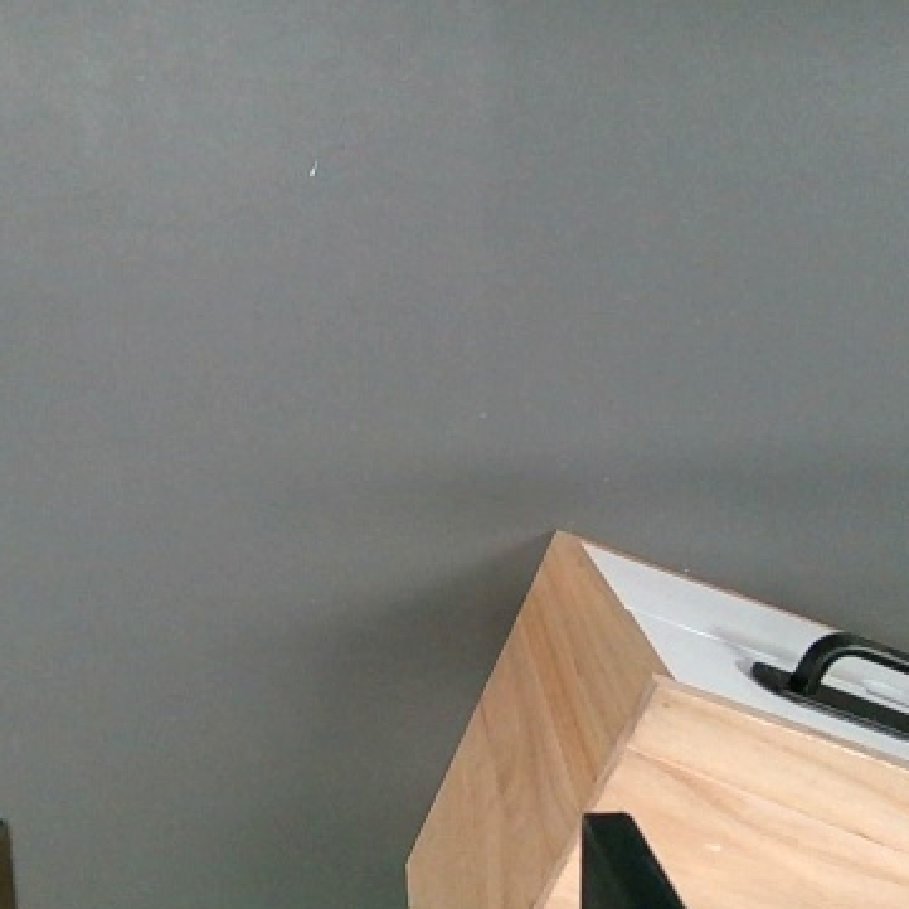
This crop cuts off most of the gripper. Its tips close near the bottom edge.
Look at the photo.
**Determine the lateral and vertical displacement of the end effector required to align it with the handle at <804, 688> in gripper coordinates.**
right by 21.2 cm; down by 4.3 cm

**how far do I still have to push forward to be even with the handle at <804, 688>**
about 27.9 cm

